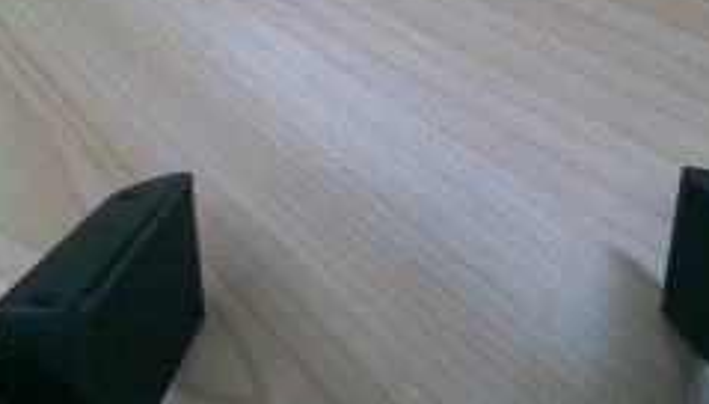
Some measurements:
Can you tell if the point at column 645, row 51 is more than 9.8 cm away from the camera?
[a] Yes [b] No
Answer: a
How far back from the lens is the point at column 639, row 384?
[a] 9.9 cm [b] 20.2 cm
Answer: a
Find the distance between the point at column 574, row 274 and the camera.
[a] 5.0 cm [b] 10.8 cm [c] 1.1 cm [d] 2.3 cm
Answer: b
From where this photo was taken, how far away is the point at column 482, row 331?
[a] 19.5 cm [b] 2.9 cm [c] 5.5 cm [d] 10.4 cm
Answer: d
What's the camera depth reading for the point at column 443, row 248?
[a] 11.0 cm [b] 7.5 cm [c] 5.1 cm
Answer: a
